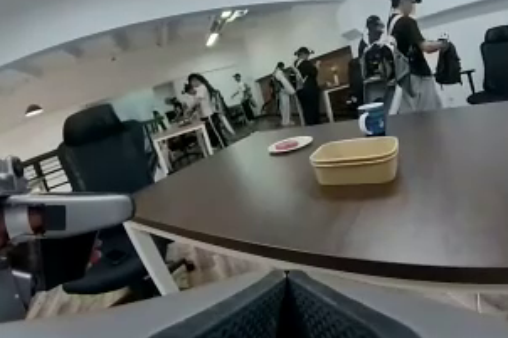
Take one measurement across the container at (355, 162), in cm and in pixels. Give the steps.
Actual size ≈ 16.4 cm
Edge pixels: (312, 164), (397, 159)
Apparent size = √((397 − 312)² + (164 − 159)²) = 85 px
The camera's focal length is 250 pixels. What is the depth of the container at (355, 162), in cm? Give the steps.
Distance from the camera = focal length × actual size / apparent size = 250 × 16.4 / 85 = 48.2 cm
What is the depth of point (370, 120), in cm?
70.7
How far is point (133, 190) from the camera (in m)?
1.26
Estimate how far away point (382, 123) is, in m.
0.71
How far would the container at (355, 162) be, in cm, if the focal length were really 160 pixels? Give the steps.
Distance from the camera = focal length × actual size / apparent size = 160 × 16.4 / 85 = 30.9 cm
